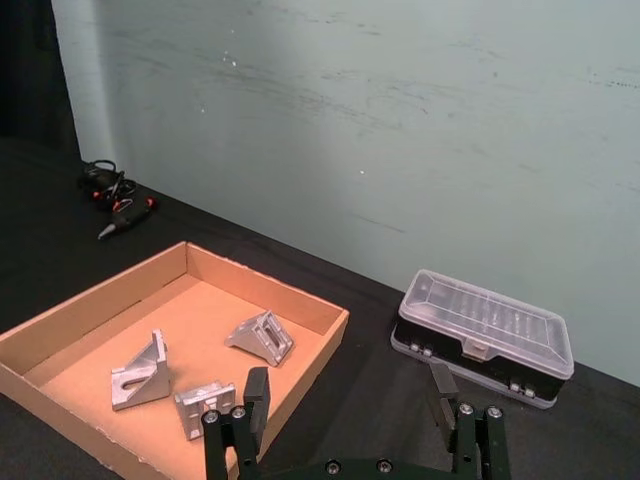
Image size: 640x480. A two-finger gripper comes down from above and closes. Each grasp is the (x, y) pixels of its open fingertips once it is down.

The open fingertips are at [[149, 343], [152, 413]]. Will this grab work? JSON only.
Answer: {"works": true}

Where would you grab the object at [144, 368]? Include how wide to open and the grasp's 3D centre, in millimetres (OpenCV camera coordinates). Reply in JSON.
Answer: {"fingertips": [[115, 412], [181, 349]], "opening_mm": 71, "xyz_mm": [-130, 106, 303]}

